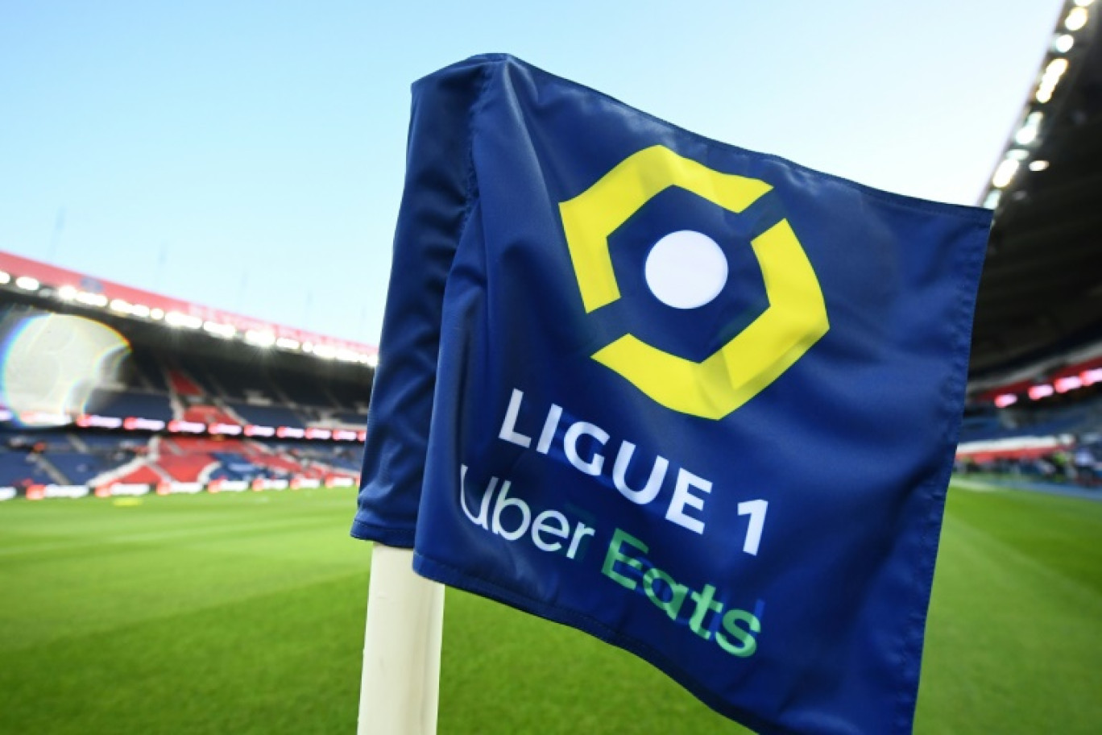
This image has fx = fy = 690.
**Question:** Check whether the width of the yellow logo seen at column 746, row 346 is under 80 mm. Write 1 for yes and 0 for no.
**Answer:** 0

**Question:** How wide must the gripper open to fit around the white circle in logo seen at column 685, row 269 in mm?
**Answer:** ~55 mm

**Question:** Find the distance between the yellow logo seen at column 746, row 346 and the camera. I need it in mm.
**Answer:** ~458 mm

